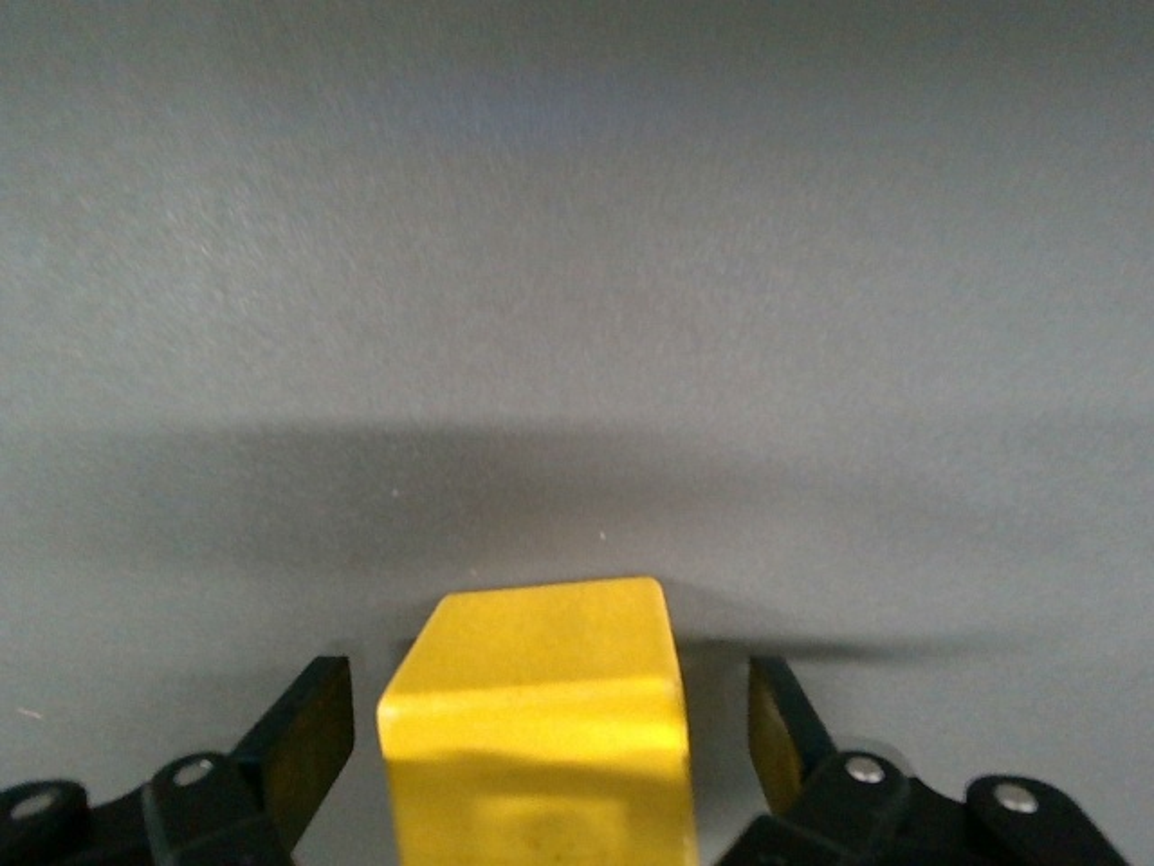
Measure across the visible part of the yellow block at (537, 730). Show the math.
Physical span ≈ 4.5 cm
Edges: (382, 743), (684, 719)
Apparent span = √((684 - 382)² + (743 - 719)²) = 303 px
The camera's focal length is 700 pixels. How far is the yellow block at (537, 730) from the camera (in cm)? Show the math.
Distance = focal length × physical span / apparent span = 700 × 4.5 / 303 = 10.4 cm
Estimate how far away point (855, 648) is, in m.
0.158
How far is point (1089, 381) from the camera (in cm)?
15.2
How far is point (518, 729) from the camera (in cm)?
10.1
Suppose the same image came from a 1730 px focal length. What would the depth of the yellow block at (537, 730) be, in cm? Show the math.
Distance = focal length × physical span / apparent span = 1730 × 4.5 / 303 = 25.7 cm
